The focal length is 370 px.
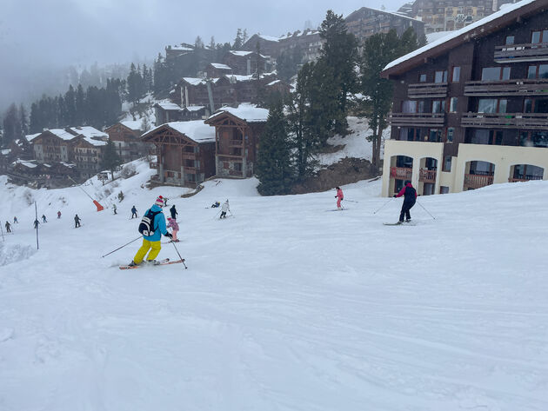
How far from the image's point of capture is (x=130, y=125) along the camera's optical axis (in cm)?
7969

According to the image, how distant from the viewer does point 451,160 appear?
92.1ft

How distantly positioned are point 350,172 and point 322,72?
10654 mm

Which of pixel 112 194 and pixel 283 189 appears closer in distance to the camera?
pixel 283 189

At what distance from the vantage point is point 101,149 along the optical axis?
78.2 metres

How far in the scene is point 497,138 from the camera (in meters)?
26.5

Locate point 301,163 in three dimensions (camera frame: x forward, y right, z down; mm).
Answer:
(39219, 2877, -4383)

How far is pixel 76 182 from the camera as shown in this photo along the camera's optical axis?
74.7 metres

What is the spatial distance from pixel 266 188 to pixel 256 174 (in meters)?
2.10

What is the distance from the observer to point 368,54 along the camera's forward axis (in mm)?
36156

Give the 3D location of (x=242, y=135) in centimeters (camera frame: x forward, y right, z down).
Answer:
(4484, -381, -835)

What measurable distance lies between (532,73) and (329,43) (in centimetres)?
2210

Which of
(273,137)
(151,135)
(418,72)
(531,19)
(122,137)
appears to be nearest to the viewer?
(531,19)

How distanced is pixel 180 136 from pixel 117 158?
71.8ft

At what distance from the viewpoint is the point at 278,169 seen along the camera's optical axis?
37.7m

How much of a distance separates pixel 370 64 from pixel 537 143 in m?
17.1

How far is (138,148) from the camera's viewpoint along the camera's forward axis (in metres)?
77.8

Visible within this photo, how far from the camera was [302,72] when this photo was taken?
38.5 m

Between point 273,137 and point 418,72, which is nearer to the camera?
point 418,72

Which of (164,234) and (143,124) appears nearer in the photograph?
(164,234)

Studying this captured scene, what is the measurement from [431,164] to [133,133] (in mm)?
63044

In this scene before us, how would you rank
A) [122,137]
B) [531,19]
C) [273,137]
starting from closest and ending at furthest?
[531,19]
[273,137]
[122,137]

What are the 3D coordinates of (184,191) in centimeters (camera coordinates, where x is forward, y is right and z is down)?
(4497, -1073, -168)
